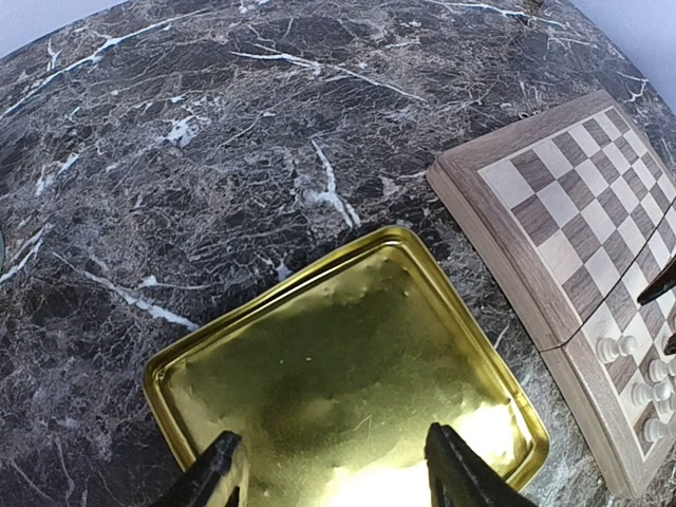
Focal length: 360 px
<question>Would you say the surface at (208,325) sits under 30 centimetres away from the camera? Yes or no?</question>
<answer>yes</answer>
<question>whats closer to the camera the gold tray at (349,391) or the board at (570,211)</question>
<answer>the gold tray</answer>
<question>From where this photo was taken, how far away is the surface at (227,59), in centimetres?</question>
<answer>26.8 centimetres</answer>
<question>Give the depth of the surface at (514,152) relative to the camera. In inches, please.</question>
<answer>9.1 inches</answer>
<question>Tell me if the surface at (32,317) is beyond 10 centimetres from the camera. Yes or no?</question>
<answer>yes</answer>
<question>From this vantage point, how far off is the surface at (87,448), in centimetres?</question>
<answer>15.2 centimetres</answer>
